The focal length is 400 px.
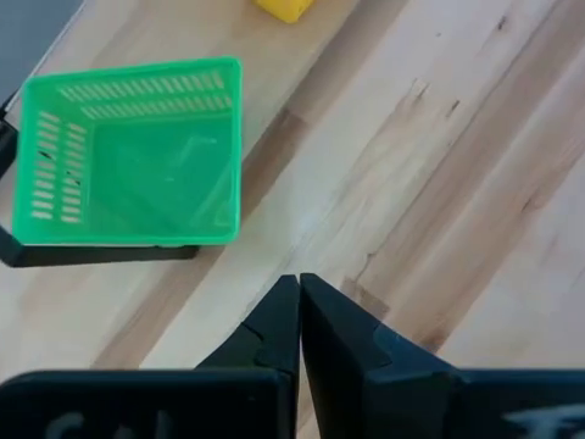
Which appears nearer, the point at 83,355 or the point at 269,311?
the point at 269,311

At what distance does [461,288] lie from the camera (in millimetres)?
300

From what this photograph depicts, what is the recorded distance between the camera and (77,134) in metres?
0.300

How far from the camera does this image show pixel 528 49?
321 mm

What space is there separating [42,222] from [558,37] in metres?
0.410

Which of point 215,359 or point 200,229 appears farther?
point 200,229

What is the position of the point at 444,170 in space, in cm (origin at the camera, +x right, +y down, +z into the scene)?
(11.6, -3.8, 31.5)

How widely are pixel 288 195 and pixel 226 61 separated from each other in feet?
0.388

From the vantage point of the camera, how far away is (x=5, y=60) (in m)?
1.333

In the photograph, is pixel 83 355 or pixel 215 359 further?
pixel 83 355

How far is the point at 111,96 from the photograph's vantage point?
0.922 feet

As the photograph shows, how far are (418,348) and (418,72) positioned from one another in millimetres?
307

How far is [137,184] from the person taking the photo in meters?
0.308

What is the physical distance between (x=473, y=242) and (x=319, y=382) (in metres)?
0.257

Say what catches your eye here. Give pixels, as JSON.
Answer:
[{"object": "shelf wire", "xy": [98, 254]}]

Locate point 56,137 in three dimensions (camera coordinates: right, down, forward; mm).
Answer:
(-176, -62, 280)

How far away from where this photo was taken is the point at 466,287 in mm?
300

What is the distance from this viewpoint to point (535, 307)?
0.293 m
